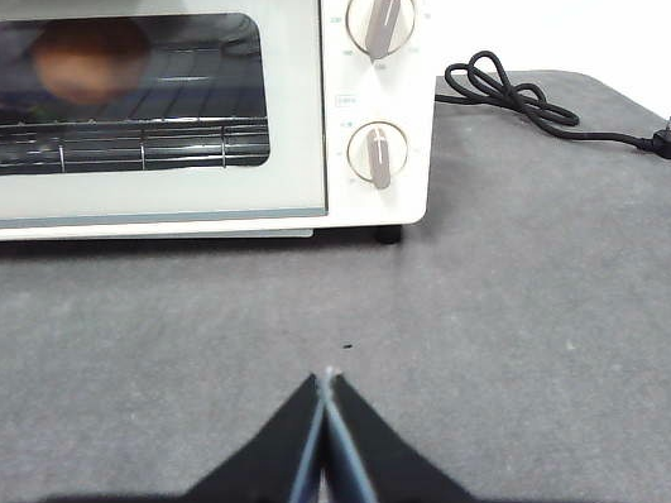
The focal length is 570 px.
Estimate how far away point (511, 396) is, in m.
0.287
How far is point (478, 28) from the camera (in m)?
0.750
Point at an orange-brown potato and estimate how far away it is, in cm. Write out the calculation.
Pixel: (90, 72)
Endpoints: (88, 19), (92, 103)
Span in pixels = sqrt((92 - 88)^2 + (103 - 19)^2) = 84 px
Actual span ≈ 4.7 cm
Distance = focal length * actual span / span in pixels = 570 * 4.7 / 84 = 31.9 cm
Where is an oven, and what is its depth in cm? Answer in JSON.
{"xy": [108, 106], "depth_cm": 33.6}
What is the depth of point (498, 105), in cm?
63.3
